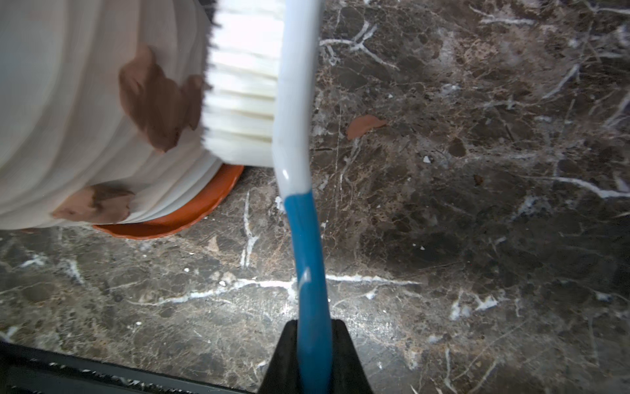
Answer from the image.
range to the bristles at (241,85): 6.6 centimetres.
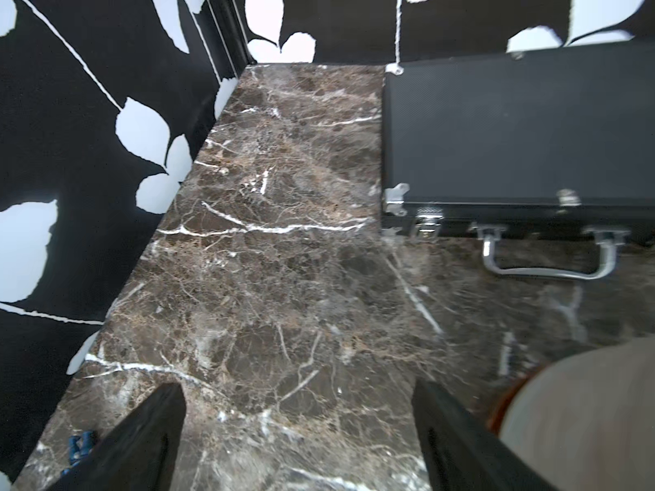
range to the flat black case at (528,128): 29.4 centimetres.
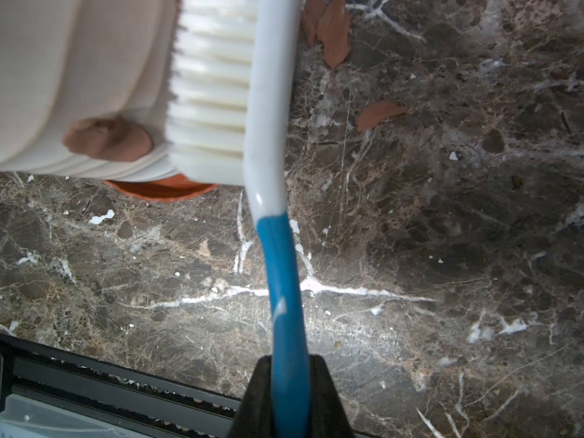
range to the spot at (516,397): 19.6 centimetres.
